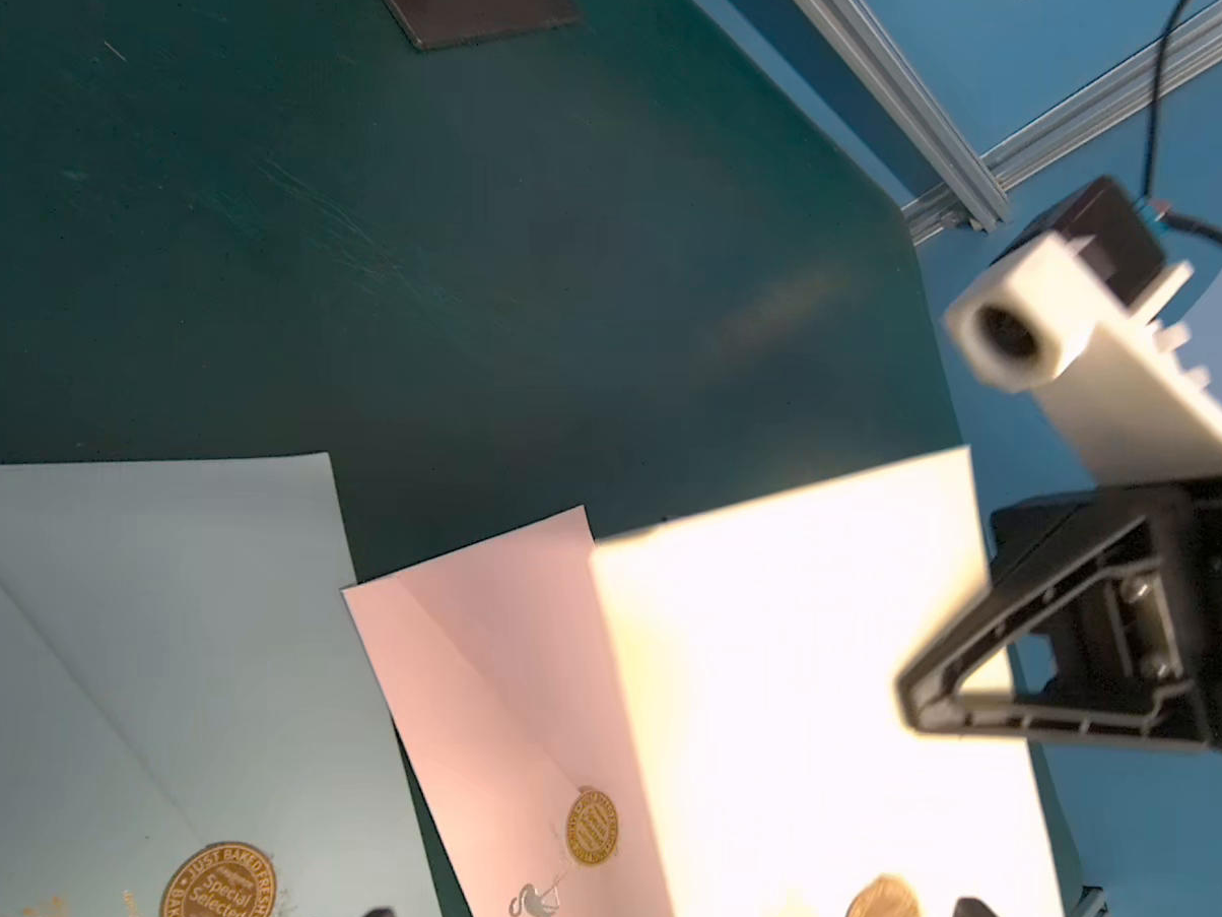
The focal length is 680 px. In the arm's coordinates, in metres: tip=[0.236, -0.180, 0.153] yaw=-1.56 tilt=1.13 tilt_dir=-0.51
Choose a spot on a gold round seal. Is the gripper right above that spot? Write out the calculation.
Gold round seal: pixel (591, 819)
Spot straight below the gripper: (296, 893)
Error right in the picture ≈ 0.100 m
Error up in the picture ≈ 0.021 m
Picture right, in the arm's axes = (cos(yaw), sin(yaw)) = (cos(-1.56), sin(-1.56)) = (0.011, -1.000)
Picture up, in the arm's axes = (-sin(yaw), cos(yaw)) = (1.000, 0.011)
Move = error right × picture right + error up × picture up = 0.100 × (0.011, -1.000) + 0.021 × (1.000, 0.011) = (0.022, -0.100) m
Goal = tip + move = (0.236, -0.180) + (0.022, -0.100) = (0.258, -0.280) m
Length of the move = √(0.022² + (-0.100)²) = 0.102 m
Lined up (within 0.02 m)? 0.102 ≥ 0.02, so no
